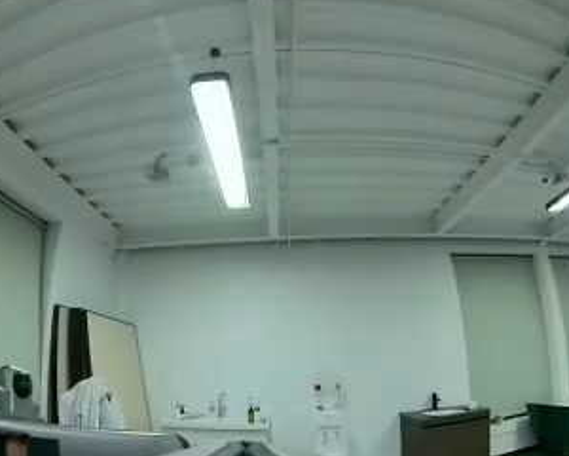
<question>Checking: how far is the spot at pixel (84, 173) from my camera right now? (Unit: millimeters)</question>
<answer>2348 mm</answer>
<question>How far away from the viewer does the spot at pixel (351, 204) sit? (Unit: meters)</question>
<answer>3.190 m</answer>
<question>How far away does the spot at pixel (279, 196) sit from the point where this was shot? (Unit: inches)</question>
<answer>118.7 in</answer>
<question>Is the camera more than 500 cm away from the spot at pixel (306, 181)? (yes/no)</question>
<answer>no</answer>
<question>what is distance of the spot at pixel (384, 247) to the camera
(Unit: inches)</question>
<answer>138.2 in</answer>
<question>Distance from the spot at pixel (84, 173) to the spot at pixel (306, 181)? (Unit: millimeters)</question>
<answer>2074 mm</answer>
